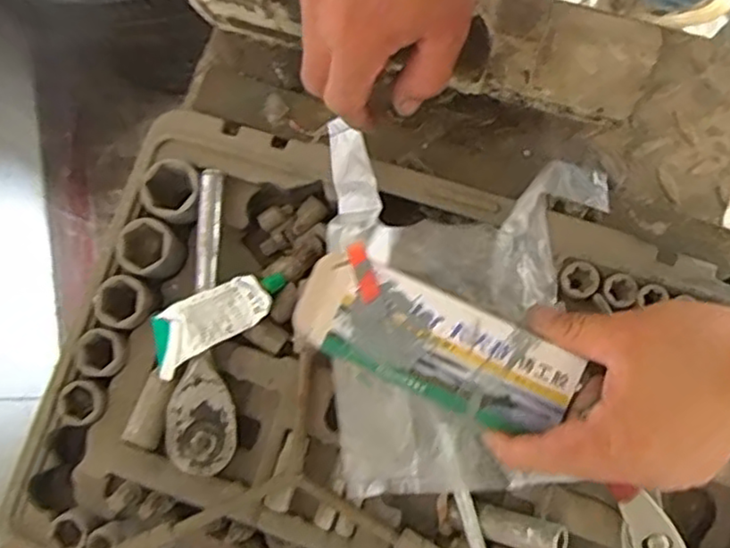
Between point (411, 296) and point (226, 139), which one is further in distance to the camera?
point (226, 139)

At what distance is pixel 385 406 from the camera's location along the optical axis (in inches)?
16.93

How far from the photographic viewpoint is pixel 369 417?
0.43 metres

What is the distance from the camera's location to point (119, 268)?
0.48 meters

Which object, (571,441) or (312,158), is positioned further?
(312,158)

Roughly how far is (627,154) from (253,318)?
29.9 centimetres

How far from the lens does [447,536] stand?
0.44 meters

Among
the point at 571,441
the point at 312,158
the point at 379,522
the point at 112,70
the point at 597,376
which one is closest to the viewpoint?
the point at 571,441

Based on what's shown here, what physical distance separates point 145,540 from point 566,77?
40.5cm

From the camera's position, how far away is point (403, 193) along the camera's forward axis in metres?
0.46

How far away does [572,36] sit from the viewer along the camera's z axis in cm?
43.3

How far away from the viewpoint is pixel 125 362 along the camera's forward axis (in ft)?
1.53

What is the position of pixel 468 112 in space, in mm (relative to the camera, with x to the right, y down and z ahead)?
(75, -118, 491)

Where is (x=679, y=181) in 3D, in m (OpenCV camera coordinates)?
(0.230, -0.068, 0.491)

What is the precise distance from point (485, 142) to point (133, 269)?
0.27m

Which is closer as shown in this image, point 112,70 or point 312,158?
point 312,158

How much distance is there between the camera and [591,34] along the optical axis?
17.02 inches

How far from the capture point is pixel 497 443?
0.37 m

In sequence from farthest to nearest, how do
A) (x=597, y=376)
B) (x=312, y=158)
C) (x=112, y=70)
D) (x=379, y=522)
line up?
(x=112, y=70), (x=312, y=158), (x=379, y=522), (x=597, y=376)

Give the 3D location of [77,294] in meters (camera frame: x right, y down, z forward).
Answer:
(-0.501, 0.036, 1.167)

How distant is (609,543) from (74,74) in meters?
1.25

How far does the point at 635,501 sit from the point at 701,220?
0.21 m

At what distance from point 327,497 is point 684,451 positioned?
216 millimetres
